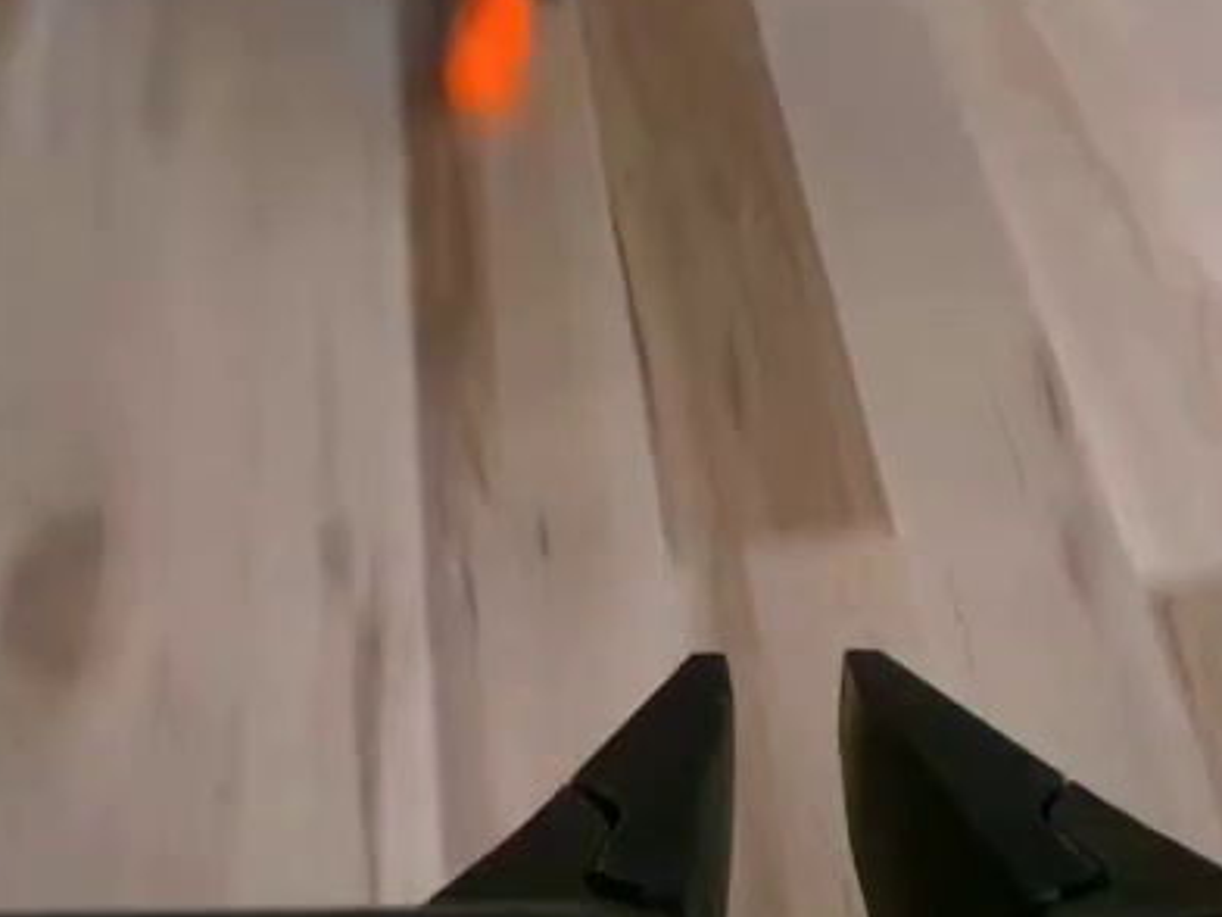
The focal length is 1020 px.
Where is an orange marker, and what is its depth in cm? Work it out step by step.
Position in the image: (487, 51)
Opposite edges: (454, 35), (532, 40)
Size in the image = √((532 - 454)² + (40 - 35)²) = 78 px
Actual size ≈ 1.8 cm
Depth = focal length × actual size / size in the image = 1020 × 1.8 / 78 = 23.5 cm
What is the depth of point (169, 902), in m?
0.16
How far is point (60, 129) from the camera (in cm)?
22.4
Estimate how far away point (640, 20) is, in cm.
25.0
